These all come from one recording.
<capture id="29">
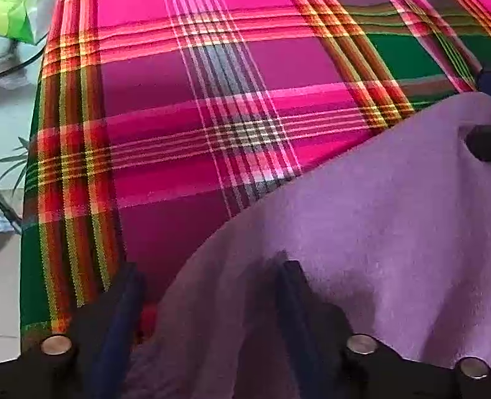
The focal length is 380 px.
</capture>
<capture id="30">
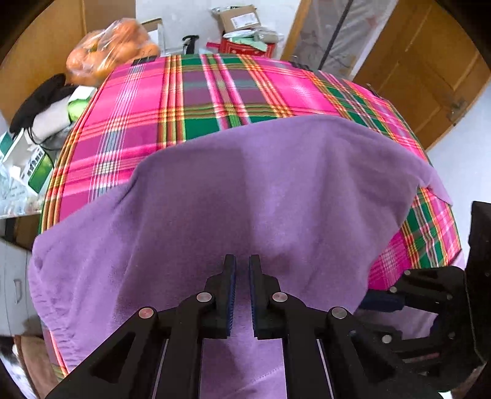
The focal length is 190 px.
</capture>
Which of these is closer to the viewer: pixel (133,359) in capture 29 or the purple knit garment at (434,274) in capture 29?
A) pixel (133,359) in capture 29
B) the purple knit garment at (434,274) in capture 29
A
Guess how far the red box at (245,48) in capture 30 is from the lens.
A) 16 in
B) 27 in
B
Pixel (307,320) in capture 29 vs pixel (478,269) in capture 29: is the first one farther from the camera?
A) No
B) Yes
A
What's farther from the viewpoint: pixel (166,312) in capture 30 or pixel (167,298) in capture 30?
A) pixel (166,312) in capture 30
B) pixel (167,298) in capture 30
B
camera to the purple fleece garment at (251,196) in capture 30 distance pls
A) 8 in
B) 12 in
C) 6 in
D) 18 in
C
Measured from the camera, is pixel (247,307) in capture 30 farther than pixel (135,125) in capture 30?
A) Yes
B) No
B
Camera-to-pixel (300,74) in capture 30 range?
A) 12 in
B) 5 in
A
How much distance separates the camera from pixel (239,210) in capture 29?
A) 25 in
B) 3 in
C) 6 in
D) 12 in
C
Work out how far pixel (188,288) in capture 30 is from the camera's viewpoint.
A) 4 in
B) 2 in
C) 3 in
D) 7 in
A
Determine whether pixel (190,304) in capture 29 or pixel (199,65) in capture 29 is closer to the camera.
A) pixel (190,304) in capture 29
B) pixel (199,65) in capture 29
A
